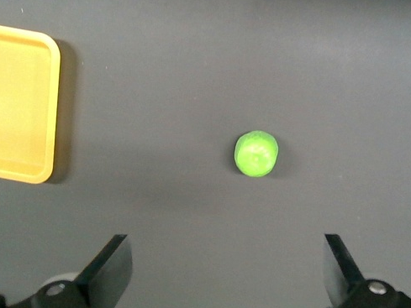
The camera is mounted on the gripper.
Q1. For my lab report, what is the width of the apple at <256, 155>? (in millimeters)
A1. about 68 millimeters

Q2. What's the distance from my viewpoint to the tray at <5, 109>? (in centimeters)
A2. about 58.5 centimeters

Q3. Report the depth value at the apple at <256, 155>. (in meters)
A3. about 0.506 meters

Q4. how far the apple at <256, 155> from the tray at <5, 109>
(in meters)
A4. about 0.466 meters

